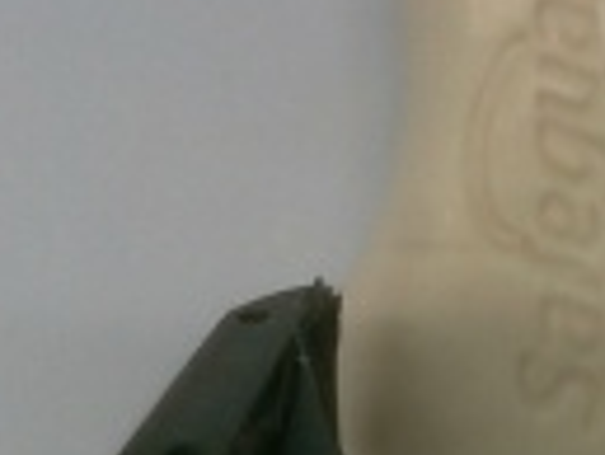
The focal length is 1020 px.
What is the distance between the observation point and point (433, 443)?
0.119 m

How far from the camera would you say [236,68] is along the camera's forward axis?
15.3cm

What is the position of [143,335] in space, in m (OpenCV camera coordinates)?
(-0.023, 0.016, 0.157)

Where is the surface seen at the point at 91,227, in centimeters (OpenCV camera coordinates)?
(-3.0, 0.0, 15.9)

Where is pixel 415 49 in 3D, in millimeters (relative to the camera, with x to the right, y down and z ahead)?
(14, -22, 127)

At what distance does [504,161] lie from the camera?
0.118 m

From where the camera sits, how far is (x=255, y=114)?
152 millimetres

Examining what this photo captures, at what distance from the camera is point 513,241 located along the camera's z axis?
117mm

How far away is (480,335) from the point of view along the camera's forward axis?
4.63 inches

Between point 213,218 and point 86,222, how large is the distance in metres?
0.019

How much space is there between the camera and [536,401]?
4.54 inches

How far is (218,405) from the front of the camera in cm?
7.9

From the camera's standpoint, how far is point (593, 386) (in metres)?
0.114

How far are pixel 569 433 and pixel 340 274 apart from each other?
0.150 feet
